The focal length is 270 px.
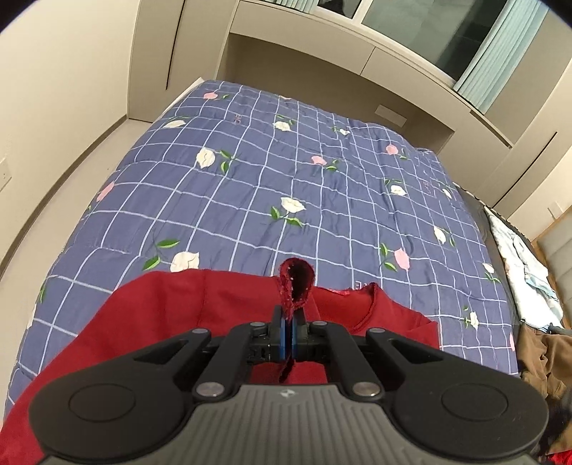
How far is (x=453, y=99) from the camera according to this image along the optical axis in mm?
1073

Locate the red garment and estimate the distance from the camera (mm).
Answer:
[186,308], 290 mm

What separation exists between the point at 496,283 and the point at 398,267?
1.210 ft

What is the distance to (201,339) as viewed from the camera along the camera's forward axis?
85mm

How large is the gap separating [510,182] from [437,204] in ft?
4.606

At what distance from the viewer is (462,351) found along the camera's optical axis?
40.8 centimetres

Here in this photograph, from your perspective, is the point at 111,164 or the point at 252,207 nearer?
the point at 252,207

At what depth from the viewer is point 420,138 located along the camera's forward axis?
1.552 m

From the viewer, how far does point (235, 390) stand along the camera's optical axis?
60 millimetres

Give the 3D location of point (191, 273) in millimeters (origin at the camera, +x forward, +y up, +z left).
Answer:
(320, -32, 122)

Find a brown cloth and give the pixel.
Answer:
[543,354]

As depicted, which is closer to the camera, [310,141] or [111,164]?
[310,141]

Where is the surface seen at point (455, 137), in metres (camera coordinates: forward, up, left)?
(1.244, 0.661, -0.999)

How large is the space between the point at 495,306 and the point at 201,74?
5.084 ft

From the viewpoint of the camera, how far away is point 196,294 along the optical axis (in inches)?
11.97

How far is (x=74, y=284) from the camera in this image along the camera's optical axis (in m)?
0.264

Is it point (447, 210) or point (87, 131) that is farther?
point (87, 131)

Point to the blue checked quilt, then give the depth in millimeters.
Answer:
(272, 172), 530 millimeters

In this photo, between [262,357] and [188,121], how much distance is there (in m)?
0.610

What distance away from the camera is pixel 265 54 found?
4.269 ft
